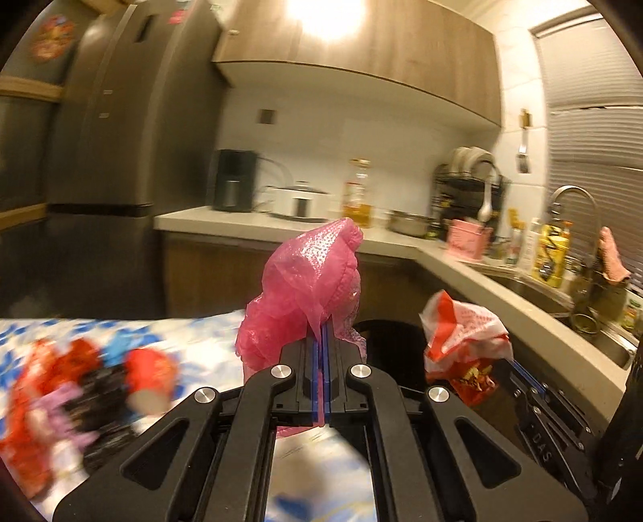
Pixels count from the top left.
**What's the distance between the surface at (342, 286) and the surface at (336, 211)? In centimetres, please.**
About 128.8 centimetres

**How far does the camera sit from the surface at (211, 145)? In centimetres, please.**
About 115.0 centimetres

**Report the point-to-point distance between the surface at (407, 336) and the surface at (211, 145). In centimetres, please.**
About 129.2 centimetres

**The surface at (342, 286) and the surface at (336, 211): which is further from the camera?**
The surface at (336, 211)

